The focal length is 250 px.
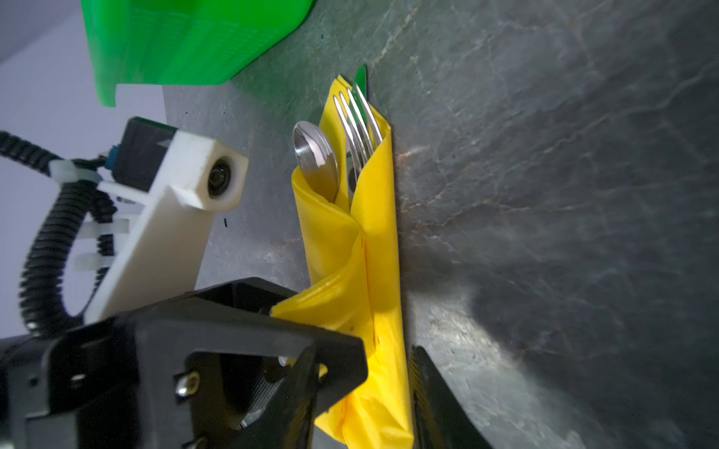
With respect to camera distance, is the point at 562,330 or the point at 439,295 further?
the point at 439,295

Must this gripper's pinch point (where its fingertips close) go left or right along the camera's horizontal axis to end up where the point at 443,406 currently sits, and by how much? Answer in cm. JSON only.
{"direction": "right", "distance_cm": 2.2}

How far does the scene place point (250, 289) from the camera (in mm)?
140

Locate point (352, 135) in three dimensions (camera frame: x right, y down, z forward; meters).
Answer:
(-0.006, -0.041, 0.138)

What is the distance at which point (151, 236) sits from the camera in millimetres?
100

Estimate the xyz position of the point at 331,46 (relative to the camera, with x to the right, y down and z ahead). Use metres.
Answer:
(-0.019, -0.093, 0.148)

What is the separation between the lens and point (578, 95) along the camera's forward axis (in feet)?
0.248

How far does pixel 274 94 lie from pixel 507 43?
0.169m

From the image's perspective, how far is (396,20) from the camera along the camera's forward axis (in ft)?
0.381

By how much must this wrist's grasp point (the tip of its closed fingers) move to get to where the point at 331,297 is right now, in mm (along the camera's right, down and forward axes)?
(-13, -16, 19)

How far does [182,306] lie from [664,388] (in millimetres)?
153

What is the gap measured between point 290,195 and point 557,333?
17.6 cm

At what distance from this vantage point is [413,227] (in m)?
0.121

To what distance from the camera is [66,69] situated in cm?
46.1

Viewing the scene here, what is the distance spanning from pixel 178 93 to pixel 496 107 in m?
0.518

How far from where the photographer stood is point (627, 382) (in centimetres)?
7.5

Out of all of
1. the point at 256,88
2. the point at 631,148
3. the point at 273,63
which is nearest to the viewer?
the point at 631,148

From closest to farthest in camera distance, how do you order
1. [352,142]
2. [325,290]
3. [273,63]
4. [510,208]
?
[510,208]
[325,290]
[352,142]
[273,63]

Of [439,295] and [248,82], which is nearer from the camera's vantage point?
[439,295]

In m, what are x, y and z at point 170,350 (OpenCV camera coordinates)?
(-0.065, 0.043, 0.085)

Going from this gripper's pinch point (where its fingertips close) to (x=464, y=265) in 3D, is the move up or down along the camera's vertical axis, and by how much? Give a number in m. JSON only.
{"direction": "up", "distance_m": 0.031}

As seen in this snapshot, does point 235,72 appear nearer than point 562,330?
No

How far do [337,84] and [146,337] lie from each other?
0.447ft

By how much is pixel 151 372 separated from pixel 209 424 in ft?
0.102

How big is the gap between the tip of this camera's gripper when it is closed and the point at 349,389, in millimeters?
14

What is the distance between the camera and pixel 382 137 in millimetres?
126

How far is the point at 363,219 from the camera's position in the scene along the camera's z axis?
0.418 feet
